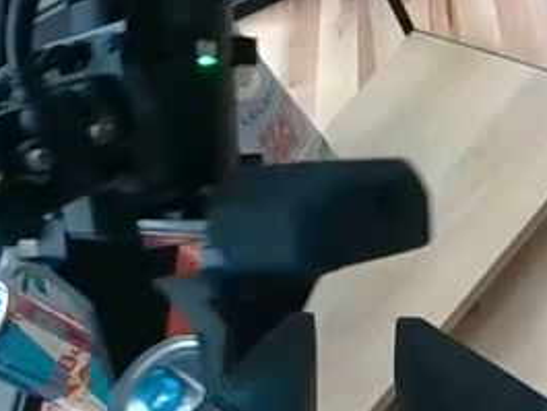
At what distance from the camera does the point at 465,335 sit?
423 millimetres

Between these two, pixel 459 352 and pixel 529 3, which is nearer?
pixel 459 352

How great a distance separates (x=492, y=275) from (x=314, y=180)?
0.855 feet

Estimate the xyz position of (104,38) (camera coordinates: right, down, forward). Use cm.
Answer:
(-5.1, -5.1, 20.6)

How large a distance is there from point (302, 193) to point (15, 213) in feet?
0.241

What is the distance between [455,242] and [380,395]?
10.5 centimetres

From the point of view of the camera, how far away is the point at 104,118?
19.1 cm

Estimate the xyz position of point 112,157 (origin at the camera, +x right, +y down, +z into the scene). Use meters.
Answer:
(-0.046, -0.014, 0.195)

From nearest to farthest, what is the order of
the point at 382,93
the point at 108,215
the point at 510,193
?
the point at 108,215, the point at 510,193, the point at 382,93

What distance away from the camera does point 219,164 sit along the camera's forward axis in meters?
0.222

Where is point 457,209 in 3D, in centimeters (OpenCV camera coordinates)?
(11.8, 0.3, 42.6)

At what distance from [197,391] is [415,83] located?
345mm

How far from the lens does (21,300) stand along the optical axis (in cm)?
40.7

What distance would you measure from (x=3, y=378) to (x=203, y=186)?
0.868 feet

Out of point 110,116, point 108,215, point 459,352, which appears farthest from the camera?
point 108,215

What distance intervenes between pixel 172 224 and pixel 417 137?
11.57 inches

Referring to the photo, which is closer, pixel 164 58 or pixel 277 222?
pixel 277 222

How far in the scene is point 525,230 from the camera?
39.5cm

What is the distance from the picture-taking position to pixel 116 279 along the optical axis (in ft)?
0.857

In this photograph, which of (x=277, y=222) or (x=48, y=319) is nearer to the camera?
(x=277, y=222)

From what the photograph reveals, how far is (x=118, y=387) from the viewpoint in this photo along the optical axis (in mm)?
255

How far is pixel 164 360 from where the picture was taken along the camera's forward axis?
25.5cm

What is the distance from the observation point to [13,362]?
40.0cm
